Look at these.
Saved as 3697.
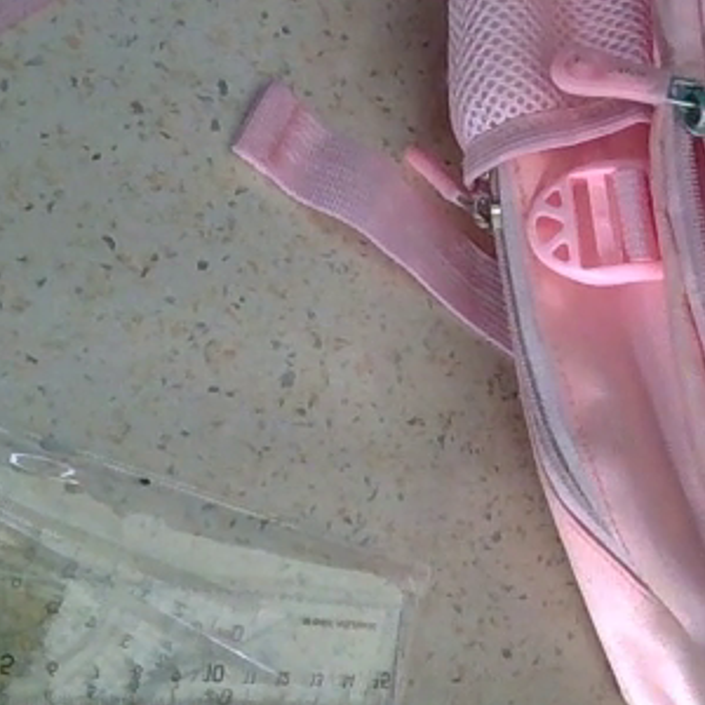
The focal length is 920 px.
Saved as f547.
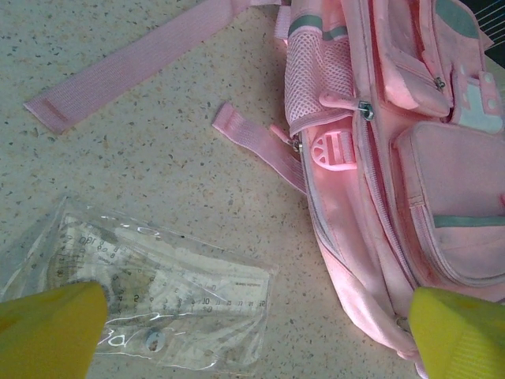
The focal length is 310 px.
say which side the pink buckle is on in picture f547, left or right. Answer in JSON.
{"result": "right"}
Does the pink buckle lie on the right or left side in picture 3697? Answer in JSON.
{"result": "right"}
